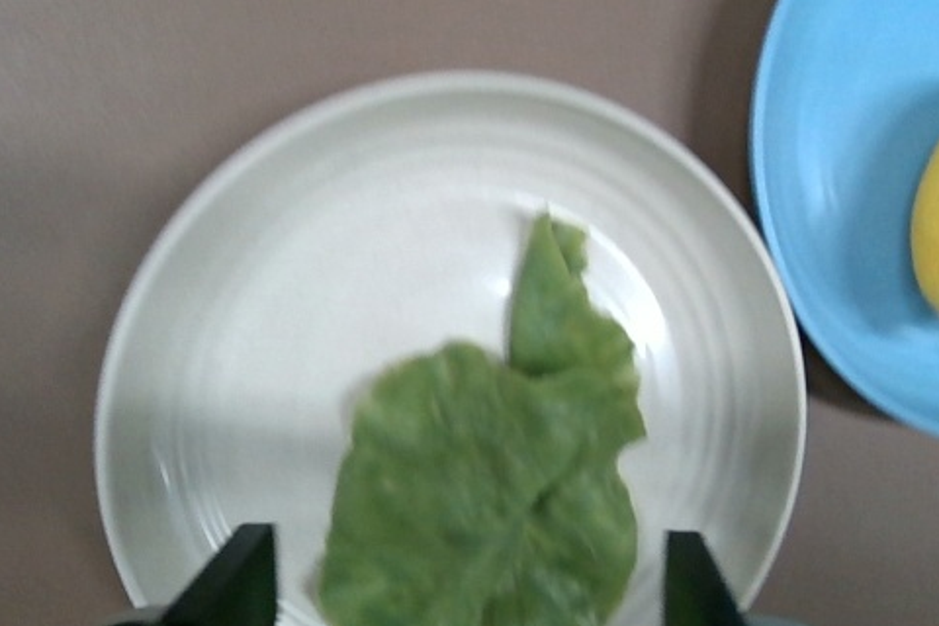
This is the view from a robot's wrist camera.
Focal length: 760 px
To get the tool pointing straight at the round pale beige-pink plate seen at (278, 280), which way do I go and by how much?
Relative to where the gripper currently aims, the round pale beige-pink plate lies 2.2 inches left and 2.4 inches up.

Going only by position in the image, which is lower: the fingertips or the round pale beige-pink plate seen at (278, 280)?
In the image, the fingertips appear lower than the round pale beige-pink plate seen at (278, 280).

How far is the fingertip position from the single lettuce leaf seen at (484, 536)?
The Euclidean distance from the gripper fingertips to the single lettuce leaf is 2.3 inches.

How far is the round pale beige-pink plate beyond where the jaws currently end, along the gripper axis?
In the pointing direction, the distance still to close between the jaws and the round pale beige-pink plate is 1.9 inches.

